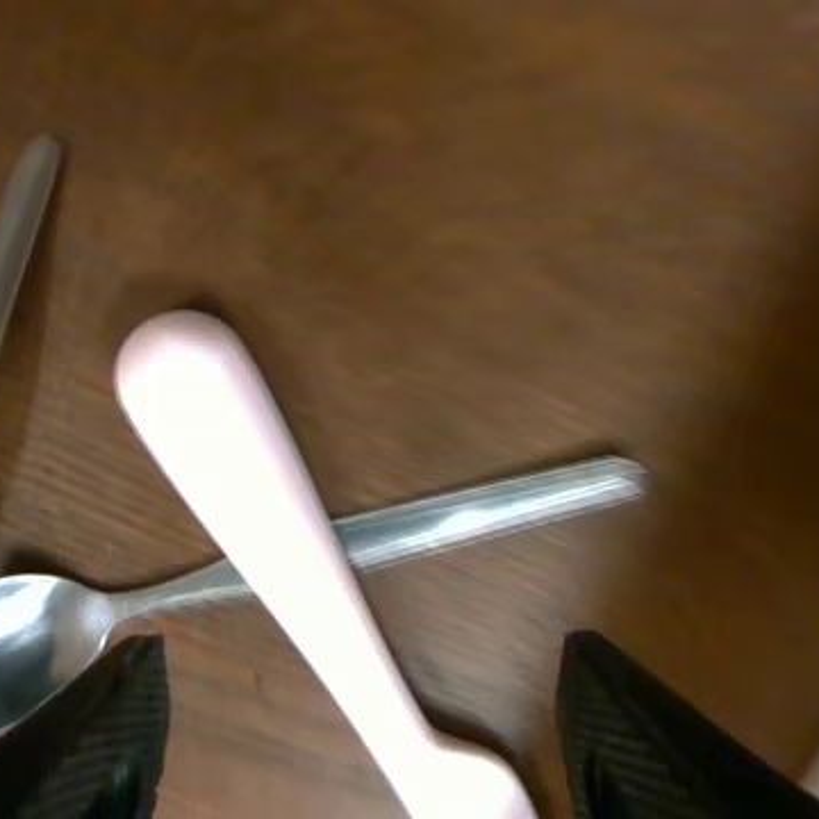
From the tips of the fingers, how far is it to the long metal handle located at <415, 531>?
45 mm
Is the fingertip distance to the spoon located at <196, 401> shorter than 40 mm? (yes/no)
no
